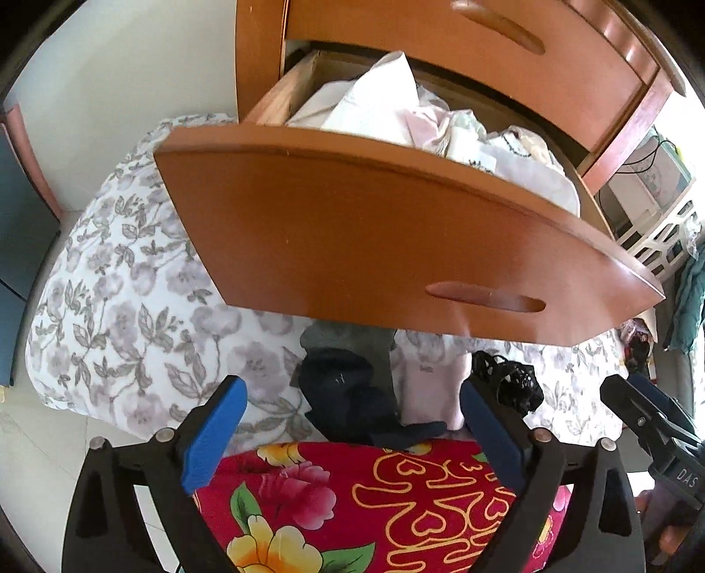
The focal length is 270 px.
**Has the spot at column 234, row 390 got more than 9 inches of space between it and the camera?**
No

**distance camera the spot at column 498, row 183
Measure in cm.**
Close to 9.1 centimeters.

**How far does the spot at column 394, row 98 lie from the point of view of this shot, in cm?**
Estimated at 18.0 centimeters.

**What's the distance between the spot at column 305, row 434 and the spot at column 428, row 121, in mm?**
approx 335 millimeters

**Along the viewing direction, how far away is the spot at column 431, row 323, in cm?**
It's 20.5 centimeters away.

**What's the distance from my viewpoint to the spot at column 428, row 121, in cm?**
That's 18.1 centimeters.

